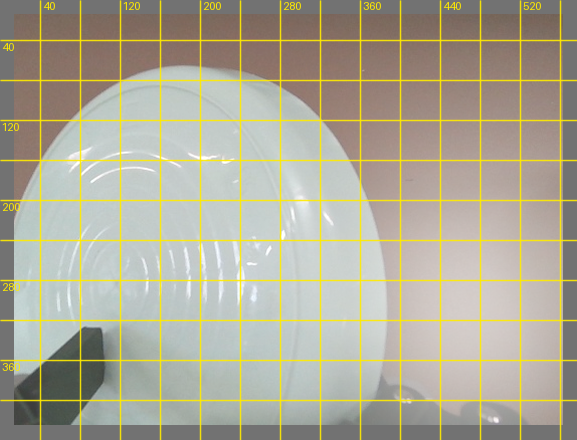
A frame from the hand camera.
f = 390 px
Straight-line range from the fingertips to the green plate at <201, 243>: 60 mm.
